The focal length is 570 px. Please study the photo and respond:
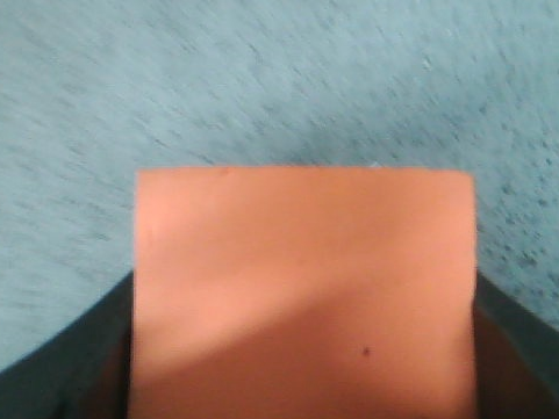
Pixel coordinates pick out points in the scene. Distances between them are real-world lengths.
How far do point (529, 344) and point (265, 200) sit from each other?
0.046 metres

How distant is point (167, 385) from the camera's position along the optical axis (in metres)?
0.092

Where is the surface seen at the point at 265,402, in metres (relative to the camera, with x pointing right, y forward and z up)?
(-0.002, 0.092, -0.030)

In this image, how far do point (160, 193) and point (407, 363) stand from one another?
4.9 cm

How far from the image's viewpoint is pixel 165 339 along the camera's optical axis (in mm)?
93

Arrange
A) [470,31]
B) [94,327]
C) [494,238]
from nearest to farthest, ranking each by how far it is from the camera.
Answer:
[94,327] < [494,238] < [470,31]

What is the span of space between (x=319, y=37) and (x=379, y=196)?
157 millimetres

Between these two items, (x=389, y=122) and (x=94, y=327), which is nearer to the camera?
(x=94, y=327)

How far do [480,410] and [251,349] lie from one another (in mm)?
38

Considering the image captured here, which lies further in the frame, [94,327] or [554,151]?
[554,151]

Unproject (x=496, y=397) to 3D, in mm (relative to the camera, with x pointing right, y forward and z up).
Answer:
(33, 88, -28)

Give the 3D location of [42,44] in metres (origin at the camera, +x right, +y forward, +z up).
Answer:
(-0.097, 0.236, 0.068)

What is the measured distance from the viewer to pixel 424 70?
9.14 inches

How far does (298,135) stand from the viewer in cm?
22.6

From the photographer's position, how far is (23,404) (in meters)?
0.071

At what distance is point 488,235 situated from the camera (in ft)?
0.703

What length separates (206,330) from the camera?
93 mm

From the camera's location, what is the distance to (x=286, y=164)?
22.3 centimetres

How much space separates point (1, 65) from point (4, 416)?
20.2cm

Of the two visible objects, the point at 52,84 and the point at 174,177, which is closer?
the point at 174,177

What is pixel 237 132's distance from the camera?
0.226m

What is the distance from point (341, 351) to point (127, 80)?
17.3cm

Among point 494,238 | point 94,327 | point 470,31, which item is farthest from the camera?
point 470,31
